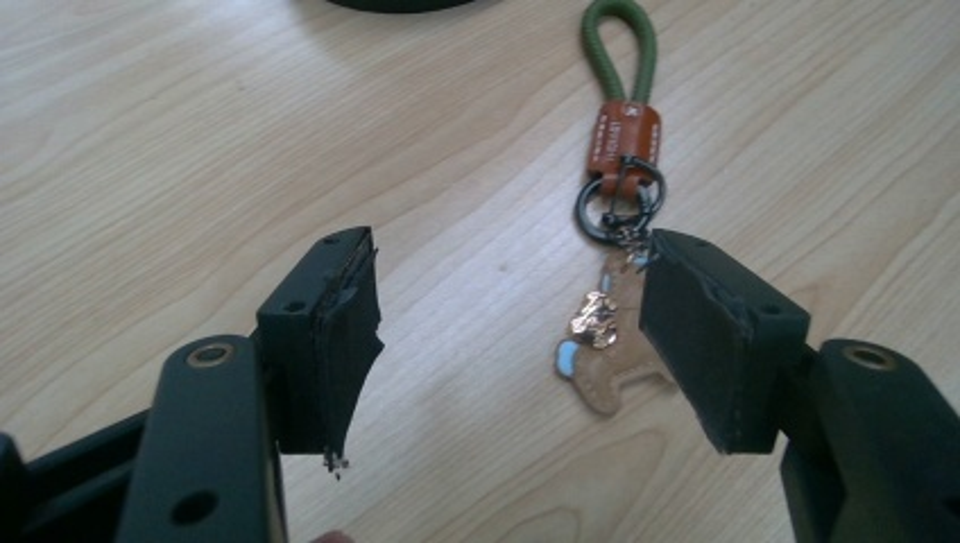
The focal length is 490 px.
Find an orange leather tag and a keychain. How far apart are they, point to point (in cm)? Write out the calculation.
Orange leather tag: pixel (628, 118), depth ≈ 19.1 cm
Keychain: pixel (601, 363), depth ≈ 16.4 cm
Gap across the image ≈ 9.2 cm
Depth gap = 19.1 - 16.4 = 2.7 cm
Distance = √(gap across the image² + depth gap²) = √(9.2² + 2.7²) = 9.6 cm
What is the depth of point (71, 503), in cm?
6.0
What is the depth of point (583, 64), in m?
0.217
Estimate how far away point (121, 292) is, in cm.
17.8
